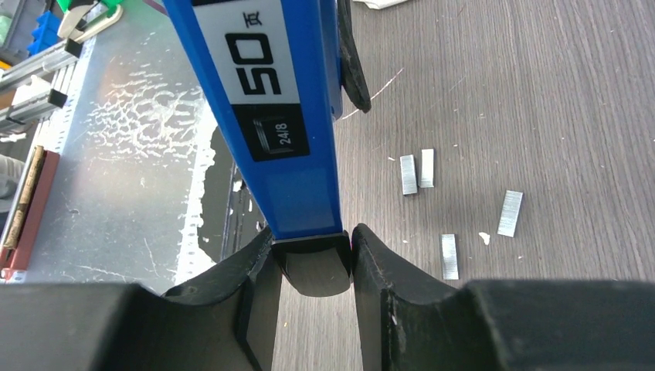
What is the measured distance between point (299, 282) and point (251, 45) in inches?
3.75

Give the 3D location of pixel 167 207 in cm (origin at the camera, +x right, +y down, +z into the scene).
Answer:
(-20.1, 2.3, 42.8)

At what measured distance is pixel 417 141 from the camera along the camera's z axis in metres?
0.309

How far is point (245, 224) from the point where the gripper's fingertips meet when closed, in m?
0.234

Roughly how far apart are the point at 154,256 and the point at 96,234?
0.134 meters

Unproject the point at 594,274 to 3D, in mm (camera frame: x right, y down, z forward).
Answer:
(185, 58, 225)

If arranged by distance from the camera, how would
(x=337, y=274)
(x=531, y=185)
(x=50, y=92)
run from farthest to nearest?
(x=50, y=92) → (x=531, y=185) → (x=337, y=274)

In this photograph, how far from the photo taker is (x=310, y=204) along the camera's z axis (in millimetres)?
100

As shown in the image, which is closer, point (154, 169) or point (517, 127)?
point (517, 127)

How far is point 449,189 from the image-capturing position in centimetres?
28.4

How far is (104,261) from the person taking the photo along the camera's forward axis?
17.84 inches

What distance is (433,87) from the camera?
0.317 metres

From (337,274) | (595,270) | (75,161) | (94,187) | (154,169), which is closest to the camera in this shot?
(337,274)

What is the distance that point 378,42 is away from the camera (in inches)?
14.16

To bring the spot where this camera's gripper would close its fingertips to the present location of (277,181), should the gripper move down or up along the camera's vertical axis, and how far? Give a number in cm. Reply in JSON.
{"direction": "up", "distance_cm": 2.0}

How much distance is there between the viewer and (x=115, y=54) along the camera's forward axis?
0.607 meters

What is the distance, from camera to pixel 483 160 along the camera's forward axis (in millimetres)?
278

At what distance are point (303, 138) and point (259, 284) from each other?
0.041 metres

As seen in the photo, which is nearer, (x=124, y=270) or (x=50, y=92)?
(x=124, y=270)

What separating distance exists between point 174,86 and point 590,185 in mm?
512

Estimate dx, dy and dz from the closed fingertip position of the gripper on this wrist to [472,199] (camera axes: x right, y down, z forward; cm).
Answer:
(12.5, -1.0, 12.4)

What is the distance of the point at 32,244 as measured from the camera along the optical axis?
54.1 cm

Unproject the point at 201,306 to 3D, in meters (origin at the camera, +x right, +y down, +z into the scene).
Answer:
(-0.018, 0.017, 0.049)

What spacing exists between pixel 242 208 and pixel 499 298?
14.12 inches

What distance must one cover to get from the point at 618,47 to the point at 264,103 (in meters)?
0.319

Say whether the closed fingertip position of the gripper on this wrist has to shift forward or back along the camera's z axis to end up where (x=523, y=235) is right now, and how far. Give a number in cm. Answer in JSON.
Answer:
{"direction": "forward", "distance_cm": 10.1}

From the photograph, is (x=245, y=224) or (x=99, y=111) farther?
(x=99, y=111)
